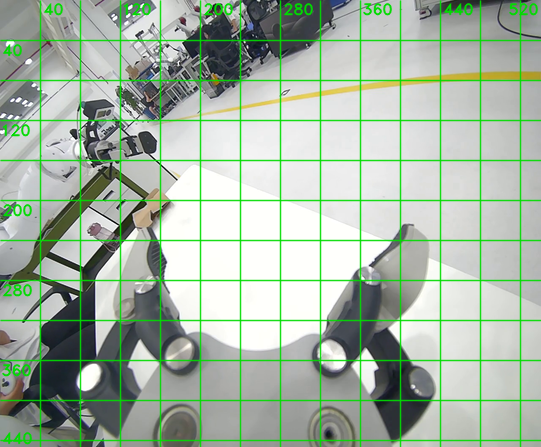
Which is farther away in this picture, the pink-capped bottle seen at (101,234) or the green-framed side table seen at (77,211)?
The pink-capped bottle is deeper.
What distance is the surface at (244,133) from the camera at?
I'd say 229.7 cm.
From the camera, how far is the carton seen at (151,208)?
It's roughly 68.6 cm from the lens.
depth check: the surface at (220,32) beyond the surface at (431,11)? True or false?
True
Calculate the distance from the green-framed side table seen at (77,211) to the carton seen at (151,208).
~51.9 cm
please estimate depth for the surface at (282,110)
I'd estimate 213.6 cm.
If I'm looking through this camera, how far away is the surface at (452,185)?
The camera is 85.8 cm from the surface at (452,185).
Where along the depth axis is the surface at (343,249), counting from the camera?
Estimated at 30.3 cm.
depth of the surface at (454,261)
The depth is 70.5 cm.
